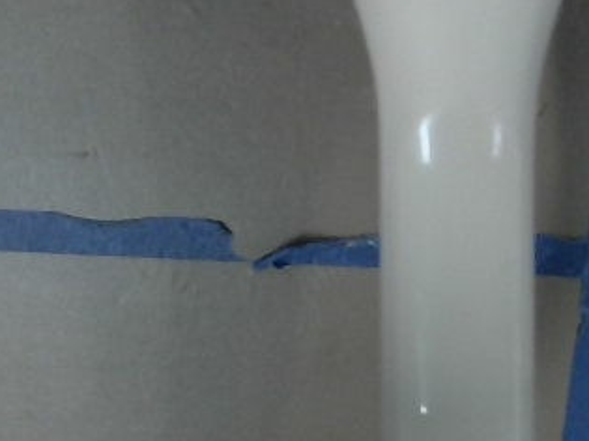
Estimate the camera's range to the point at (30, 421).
8.6 inches
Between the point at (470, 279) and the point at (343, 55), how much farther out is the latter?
2.4 inches
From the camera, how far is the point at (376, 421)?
8.2 inches
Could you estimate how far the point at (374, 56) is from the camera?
5.0 inches
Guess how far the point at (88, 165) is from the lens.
7.7 inches
